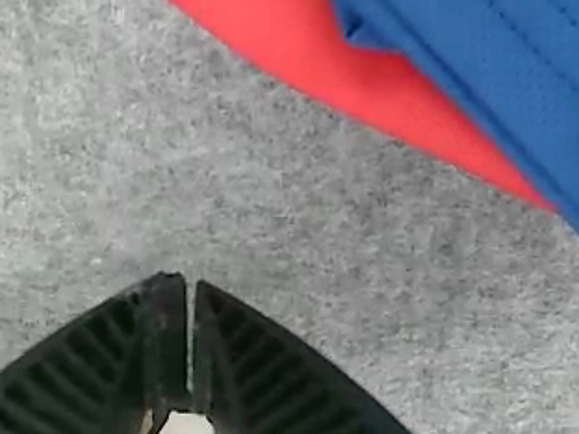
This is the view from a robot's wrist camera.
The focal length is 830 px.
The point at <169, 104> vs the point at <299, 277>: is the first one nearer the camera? Yes
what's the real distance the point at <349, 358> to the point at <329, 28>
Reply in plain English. About 11.7 centimeters apart.
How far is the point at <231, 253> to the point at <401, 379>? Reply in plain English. It comes to 6.4 centimeters.
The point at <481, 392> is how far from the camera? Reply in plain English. That's 24.1 centimeters.
